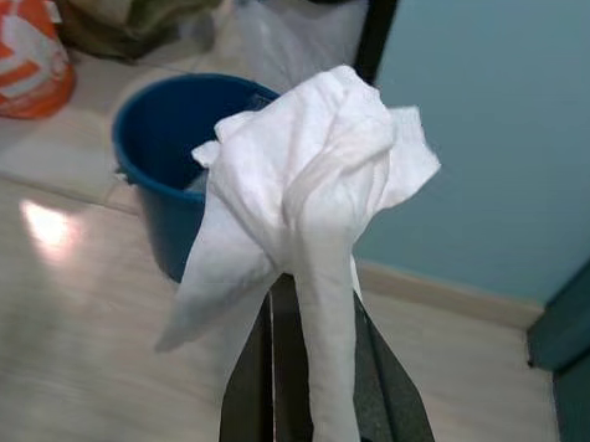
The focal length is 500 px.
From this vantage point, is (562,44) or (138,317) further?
(138,317)

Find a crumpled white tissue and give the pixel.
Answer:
[303, 180]

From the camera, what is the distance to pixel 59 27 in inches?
50.86

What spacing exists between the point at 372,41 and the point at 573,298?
53.7cm

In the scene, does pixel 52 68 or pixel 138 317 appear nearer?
pixel 138 317

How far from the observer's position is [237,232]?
4.67 inches

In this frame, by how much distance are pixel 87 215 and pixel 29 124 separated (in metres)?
0.334

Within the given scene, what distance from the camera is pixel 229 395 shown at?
76 millimetres

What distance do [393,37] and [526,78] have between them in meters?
0.161

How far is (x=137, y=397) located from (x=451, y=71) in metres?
0.651

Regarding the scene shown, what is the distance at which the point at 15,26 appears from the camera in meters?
0.955

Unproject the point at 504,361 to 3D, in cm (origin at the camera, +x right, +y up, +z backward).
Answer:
(36.3, -24.5, -90.6)

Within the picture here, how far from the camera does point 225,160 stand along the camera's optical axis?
4.67 inches

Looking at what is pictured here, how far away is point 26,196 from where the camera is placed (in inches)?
38.77

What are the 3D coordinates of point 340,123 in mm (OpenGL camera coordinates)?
(10, 22, -115)

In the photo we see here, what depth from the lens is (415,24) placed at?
0.581 m

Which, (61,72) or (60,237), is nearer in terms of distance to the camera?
(60,237)

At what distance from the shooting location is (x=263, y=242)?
0.371ft
